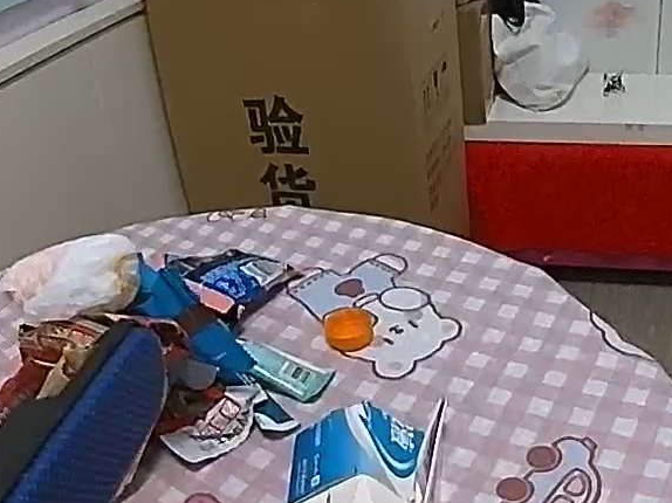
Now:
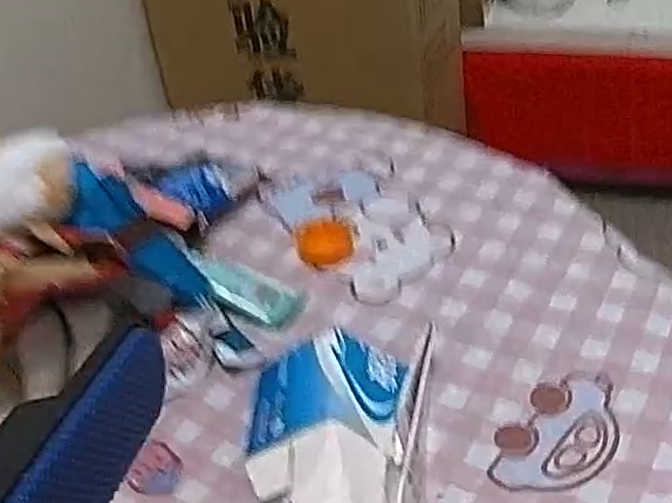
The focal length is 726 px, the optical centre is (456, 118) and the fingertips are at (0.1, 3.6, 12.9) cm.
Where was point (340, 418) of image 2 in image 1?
[367, 471]
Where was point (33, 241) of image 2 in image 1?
[105, 322]
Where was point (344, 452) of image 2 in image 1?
[373, 497]
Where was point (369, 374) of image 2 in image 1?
[391, 437]
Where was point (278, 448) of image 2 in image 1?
[315, 497]
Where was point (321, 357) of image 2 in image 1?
[350, 423]
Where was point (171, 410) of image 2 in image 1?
[217, 466]
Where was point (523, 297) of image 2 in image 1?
[521, 375]
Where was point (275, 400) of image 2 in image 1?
[312, 458]
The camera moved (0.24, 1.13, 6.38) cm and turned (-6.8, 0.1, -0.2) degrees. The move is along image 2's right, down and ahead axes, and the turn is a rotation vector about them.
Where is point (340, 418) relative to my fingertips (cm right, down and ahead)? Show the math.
Same point in image 1: (367, 471)
Lens distortion: too large to triangulate
Estimated depth ≈ 25.6 cm
Right of the camera ≈ -4.4 cm
Down from the camera ≈ 11.4 cm
Offset = (right, down, depth) - fingertips = (-4.4, 11.4, 25.6) - (0.1, 3.6, 12.9) = (-4.5, 7.8, 12.7) cm
Between the fingers? no
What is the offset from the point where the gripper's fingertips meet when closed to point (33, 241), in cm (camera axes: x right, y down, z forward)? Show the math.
Same point in image 1: (105, 322)
Lens distortion: too large to triangulate
Estimated depth ≈ 25.1 cm
Right of the camera ≈ -16.9 cm
Down from the camera ≈ 4.9 cm
Offset = (right, down, depth) - fingertips = (-16.9, 4.9, 25.1) - (0.1, 3.6, 12.9) = (-17.0, 1.3, 12.2) cm
Between the fingers? no
